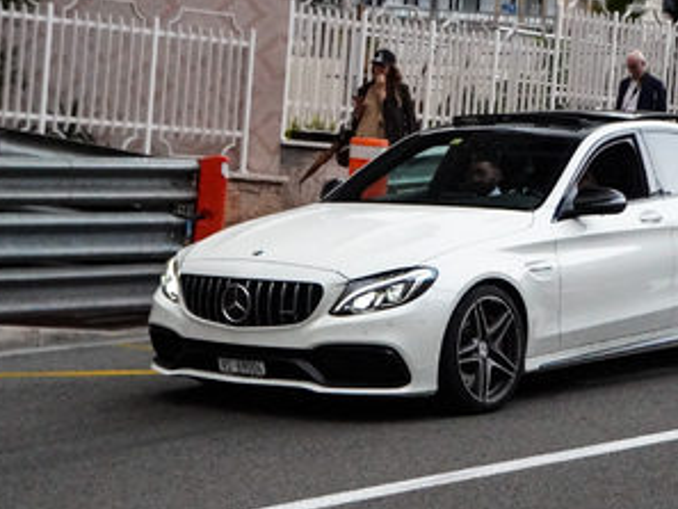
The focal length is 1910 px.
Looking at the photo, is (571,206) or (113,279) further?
(113,279)

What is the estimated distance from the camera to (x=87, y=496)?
7.40 m

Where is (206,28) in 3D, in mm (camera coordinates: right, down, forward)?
(-1472, -2512, 21202)

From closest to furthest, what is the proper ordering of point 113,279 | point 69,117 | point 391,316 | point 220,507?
point 220,507
point 391,316
point 113,279
point 69,117

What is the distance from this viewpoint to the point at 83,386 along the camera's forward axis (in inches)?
402

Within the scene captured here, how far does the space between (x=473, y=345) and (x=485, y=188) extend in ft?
4.06

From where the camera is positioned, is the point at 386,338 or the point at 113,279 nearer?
the point at 386,338

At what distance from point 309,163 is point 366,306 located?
11.0m

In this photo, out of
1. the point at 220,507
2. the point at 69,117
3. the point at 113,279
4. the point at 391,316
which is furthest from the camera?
the point at 69,117

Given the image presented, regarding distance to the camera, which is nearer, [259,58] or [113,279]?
[113,279]

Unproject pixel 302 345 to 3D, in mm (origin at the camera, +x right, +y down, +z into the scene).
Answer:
(-171, 428, 8958)

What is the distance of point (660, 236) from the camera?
414 inches

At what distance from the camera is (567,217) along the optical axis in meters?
9.95

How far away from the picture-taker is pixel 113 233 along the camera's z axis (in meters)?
12.7

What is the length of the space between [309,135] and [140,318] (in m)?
7.05

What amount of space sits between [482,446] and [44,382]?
2868 mm

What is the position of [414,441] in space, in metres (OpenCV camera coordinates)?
(0.34, 0.85, 8.68)

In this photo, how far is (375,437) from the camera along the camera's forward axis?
28.9 ft

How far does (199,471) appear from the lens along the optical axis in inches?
311

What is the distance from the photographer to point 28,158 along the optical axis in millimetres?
12540

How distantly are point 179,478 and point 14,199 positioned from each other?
191 inches

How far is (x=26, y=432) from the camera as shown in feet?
28.8

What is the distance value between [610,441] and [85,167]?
513 centimetres
